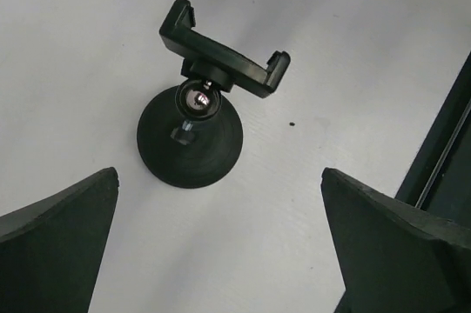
Operator: How far to the left or right of where the gripper is pointing is the black stand @ (189, 126) (mm)? No need to be exact.
Robot: Left by 19 mm
Operator: How much further along its pointing direction must the tool tip go to reach the level of the black stand @ (189, 126) (mm)? No need to be exact.
Robot: 54 mm
